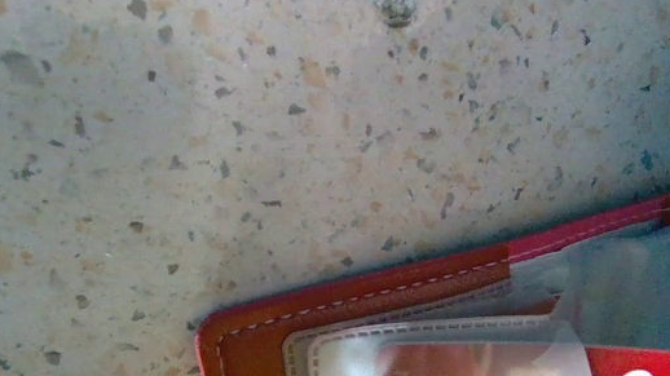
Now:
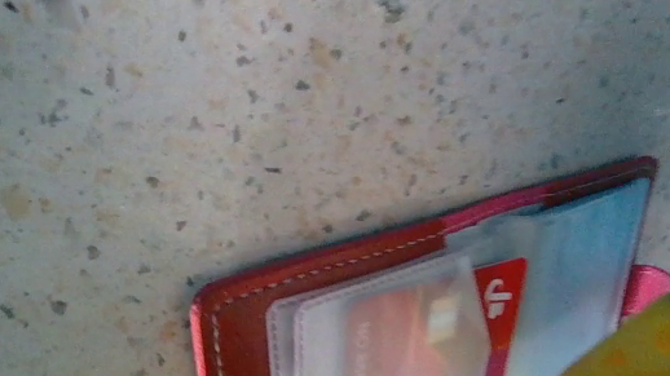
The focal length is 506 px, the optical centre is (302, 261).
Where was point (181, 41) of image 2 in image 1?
[151, 81]
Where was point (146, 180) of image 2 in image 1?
[130, 225]
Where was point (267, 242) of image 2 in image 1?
[274, 280]
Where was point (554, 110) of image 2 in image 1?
[637, 100]
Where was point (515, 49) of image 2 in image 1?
[571, 36]
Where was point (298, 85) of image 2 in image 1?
[290, 110]
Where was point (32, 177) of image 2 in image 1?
[12, 232]
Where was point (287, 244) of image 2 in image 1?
[299, 281]
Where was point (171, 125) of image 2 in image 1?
[150, 168]
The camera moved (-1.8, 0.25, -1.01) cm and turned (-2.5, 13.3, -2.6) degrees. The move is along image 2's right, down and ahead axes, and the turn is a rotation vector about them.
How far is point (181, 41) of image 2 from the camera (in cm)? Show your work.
In image 1: (151, 81)
Lens distortion: small
Without the rotation = (151, 81) rotated by (2.5, -13.3, 2.6) degrees = (17, 25)
Parallax in x = 17 - 181 = -164 px
Pixels from centre = 17 - 302 = -285 px
Depth = (focal length * move right - pixels from centre * move ahead) / parallax = (506 * (-1.8) - (-285) * (-1.01)) / (-164) = (-910.8 - 287.85) / (-164) = -1198.65 / (-164) = 7.3 cm
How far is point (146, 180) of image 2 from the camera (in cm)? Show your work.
In image 1: (130, 225)
Lens distortion: small
Without the rotation = (130, 225) rotated by (2.5, -13.3, 2.6) degrees = (-14, 185)
Parallax in x = -14 - 146 = -160 px
Pixels from centre = -14 - 302 = -316 px
Depth = (focal length * move right - pixels from centre * move ahead) / parallax = (506 * (-1.8) - (-316) * (-1.01)) / (-160) = (-910.8 - 319.16) / (-160) = -1229.96 / (-160) = 7.7 cm
